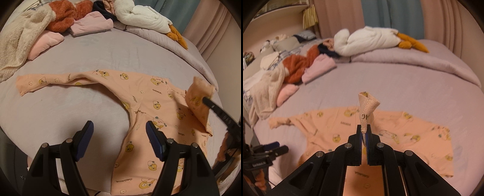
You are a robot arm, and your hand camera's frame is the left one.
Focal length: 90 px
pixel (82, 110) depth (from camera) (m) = 0.182
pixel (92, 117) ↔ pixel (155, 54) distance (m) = 0.428
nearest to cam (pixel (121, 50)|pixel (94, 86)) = pixel (94, 86)
